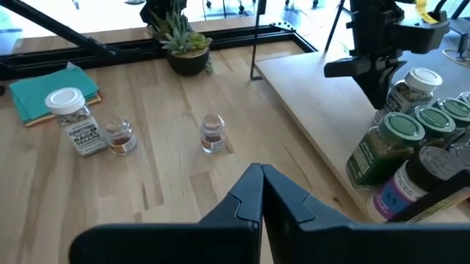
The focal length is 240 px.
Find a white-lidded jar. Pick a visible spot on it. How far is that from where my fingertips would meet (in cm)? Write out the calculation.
Where the fingertips would meet: at (262, 172), depth ≈ 10.9 cm
White-lidded jar: at (64, 102), depth ≈ 31.6 cm
Forward = object depth - fingertip depth = 31.6 - 10.9 = 20.7 cm
Right of the fingertips ≈ -24.7 cm
Down from the fingertips ≈ -5.9 cm
Distance = sqrt(forward^2 + right^2 + down^2) = sqrt(20.7^2 + (-24.7)^2 + (-5.9)^2) = 32.8 cm
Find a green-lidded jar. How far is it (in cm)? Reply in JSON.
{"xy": [389, 142], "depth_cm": 26.4}
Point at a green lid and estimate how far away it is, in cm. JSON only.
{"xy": [402, 130], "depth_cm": 25.9}
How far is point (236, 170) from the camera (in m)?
0.39
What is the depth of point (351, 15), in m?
0.35
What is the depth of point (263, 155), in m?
0.41
